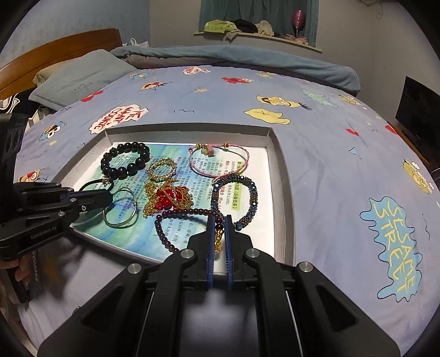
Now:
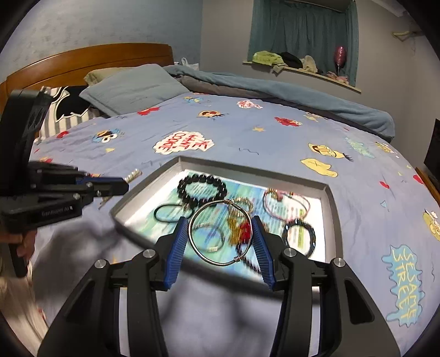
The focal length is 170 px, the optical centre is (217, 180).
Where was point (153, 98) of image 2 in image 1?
[98, 82]
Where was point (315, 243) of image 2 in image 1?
[257, 202]
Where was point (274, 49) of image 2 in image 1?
[227, 17]
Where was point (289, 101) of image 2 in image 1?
[240, 63]
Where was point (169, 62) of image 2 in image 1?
[116, 45]
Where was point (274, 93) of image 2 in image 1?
[223, 56]
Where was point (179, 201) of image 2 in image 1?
[102, 176]
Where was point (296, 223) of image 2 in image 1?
[230, 179]
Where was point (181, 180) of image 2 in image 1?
[105, 154]
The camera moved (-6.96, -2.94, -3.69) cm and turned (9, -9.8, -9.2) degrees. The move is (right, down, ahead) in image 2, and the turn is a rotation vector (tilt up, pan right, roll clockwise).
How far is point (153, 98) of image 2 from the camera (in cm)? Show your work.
Match in image 1: (98, 82)
Lens distortion: too large to triangulate
Depth: about 84.0 cm
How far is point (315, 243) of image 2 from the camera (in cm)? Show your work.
Match in image 1: (257, 202)
Lens distortion: too large to triangulate
Depth: about 19.1 cm
